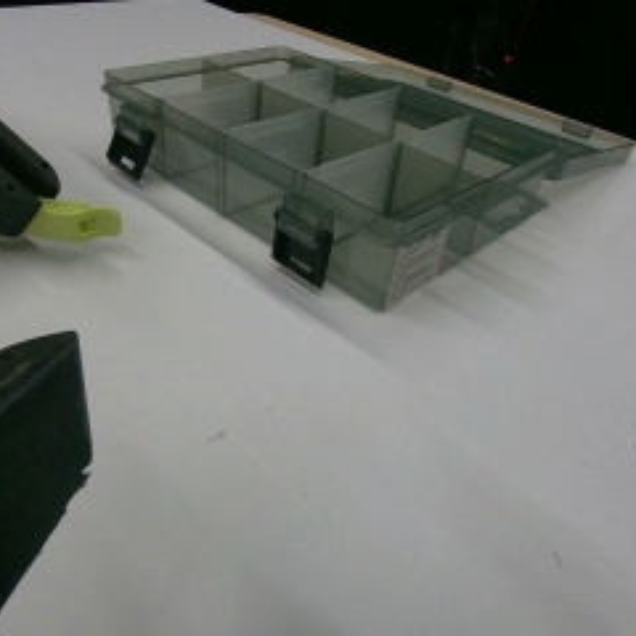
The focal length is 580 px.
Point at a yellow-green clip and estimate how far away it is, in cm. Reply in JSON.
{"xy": [70, 218], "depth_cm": 21.9}
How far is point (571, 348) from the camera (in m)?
0.220
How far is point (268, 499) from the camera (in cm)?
15.6
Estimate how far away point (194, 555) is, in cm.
14.1
